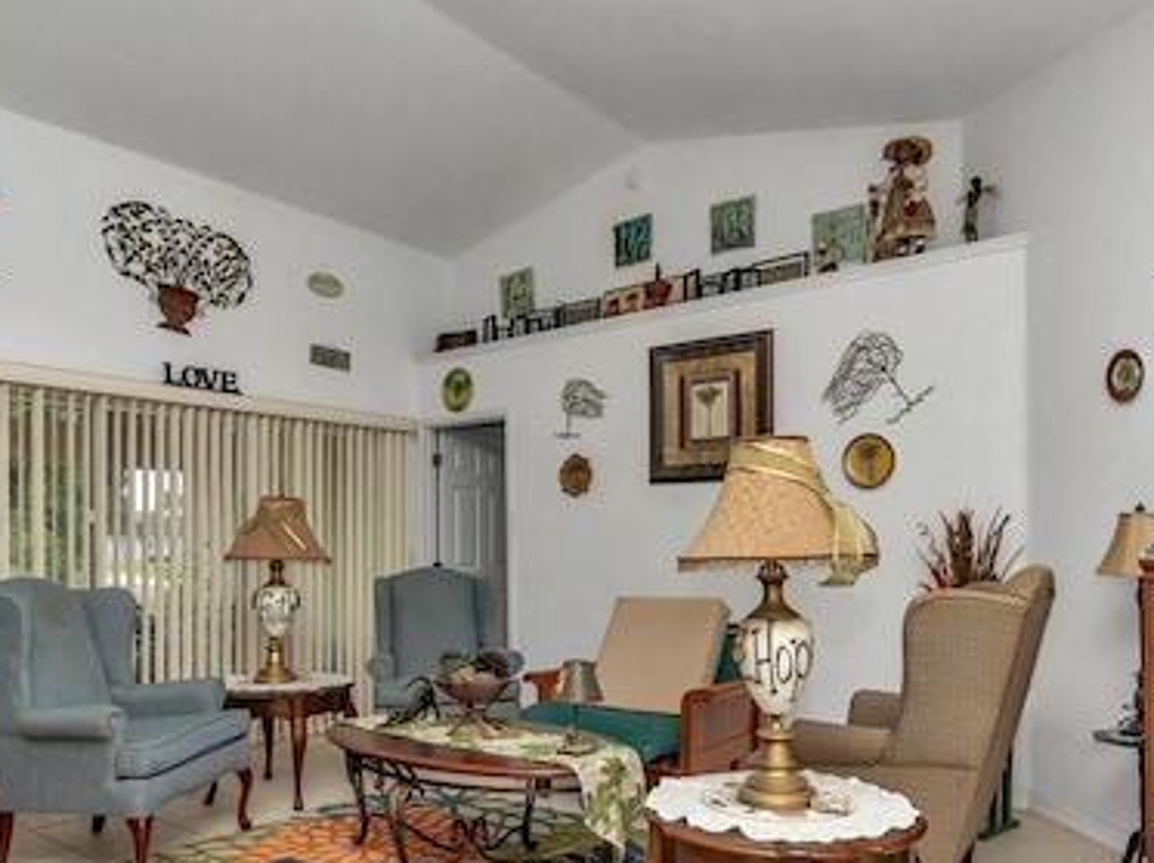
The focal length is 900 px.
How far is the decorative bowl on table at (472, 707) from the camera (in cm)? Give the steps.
Endpoints: (433, 682), (511, 682)
True size ~ 28.3 cm
Size in pixels = 511 - 433 = 78 px
Distance from the camera = focal length * true size / size in pixels = 900 * 28.3 / 78 = 326.5 cm
